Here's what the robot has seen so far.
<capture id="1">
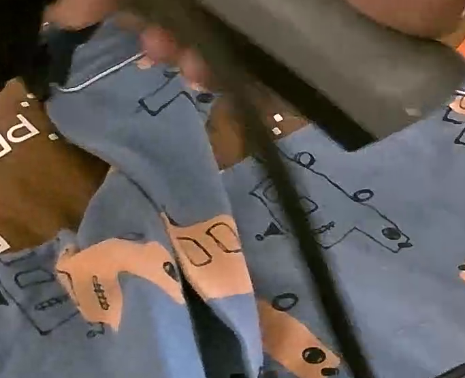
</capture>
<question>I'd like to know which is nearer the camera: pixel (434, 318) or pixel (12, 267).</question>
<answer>pixel (434, 318)</answer>
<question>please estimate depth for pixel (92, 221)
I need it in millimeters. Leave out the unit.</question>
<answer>220</answer>
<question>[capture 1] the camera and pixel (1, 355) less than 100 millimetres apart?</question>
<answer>No</answer>
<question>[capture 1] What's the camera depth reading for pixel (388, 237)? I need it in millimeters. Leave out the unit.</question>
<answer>222</answer>
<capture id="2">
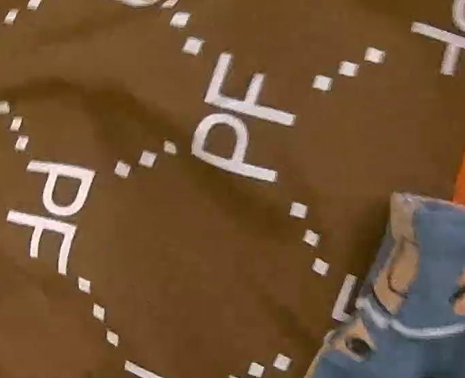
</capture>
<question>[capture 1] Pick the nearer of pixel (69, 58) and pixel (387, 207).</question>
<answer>pixel (69, 58)</answer>
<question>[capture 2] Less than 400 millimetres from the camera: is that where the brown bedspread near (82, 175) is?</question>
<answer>Yes</answer>
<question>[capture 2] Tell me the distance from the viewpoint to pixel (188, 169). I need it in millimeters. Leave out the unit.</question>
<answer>154</answer>
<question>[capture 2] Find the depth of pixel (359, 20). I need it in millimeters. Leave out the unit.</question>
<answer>150</answer>
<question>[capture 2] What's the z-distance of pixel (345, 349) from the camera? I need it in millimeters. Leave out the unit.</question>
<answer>132</answer>
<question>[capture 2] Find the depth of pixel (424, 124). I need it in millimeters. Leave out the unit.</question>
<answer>144</answer>
